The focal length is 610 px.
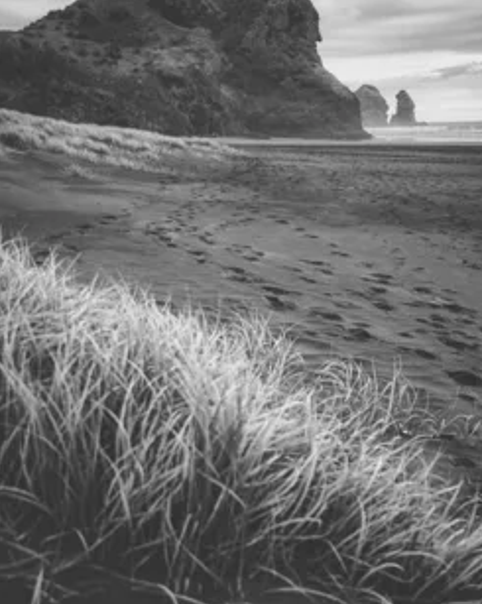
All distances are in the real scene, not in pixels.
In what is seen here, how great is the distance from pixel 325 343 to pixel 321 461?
2214 mm

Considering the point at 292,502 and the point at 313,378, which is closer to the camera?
the point at 292,502

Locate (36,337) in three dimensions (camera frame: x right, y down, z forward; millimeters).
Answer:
(-645, 111, 1855)

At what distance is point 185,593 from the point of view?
48.9 inches

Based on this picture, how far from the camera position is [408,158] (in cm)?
2802

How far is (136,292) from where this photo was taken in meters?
4.11

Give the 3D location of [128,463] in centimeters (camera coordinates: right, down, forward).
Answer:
(-27, 39, 141)

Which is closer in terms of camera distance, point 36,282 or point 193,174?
point 36,282

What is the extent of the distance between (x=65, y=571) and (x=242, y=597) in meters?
0.39

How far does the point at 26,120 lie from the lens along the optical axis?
1797 cm

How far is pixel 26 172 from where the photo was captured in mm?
10162

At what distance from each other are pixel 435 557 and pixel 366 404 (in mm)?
1149

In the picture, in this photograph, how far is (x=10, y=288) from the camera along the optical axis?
216 cm

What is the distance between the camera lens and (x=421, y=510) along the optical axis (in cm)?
174

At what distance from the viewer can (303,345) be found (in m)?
3.80

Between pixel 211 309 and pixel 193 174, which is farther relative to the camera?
pixel 193 174

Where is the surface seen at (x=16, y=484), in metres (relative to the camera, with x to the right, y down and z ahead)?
(-0.53, 0.43, 1.35)

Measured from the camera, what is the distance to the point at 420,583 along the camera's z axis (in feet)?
5.07

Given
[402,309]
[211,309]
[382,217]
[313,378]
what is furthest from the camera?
[382,217]

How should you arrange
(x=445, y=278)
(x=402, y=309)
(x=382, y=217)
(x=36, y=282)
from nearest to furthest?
(x=36, y=282), (x=402, y=309), (x=445, y=278), (x=382, y=217)

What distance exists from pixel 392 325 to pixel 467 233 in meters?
5.59

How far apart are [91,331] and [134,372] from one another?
337mm

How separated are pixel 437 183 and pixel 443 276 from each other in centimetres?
1095
